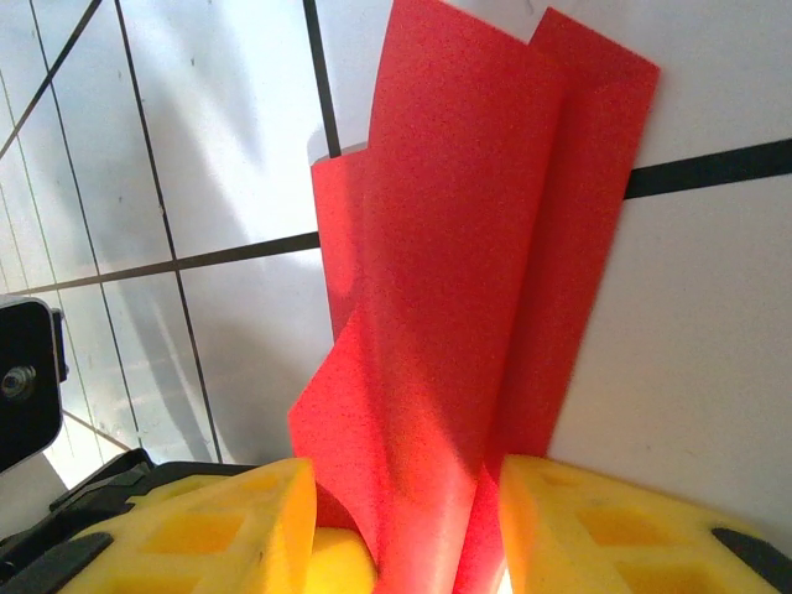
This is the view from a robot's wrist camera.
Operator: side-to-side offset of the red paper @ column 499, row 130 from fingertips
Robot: right: 1.3 centimetres
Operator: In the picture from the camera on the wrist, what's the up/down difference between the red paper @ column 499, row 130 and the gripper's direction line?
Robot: up: 6.3 centimetres
